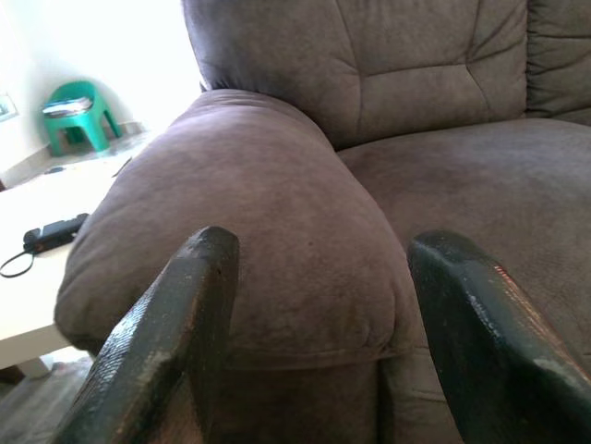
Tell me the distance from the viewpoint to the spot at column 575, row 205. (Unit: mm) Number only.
432
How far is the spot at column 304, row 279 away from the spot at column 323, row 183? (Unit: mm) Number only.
117
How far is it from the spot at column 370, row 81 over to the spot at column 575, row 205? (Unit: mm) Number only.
418
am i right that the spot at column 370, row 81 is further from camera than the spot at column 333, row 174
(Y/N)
Y.
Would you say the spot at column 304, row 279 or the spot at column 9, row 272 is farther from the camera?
spot at column 9, row 272
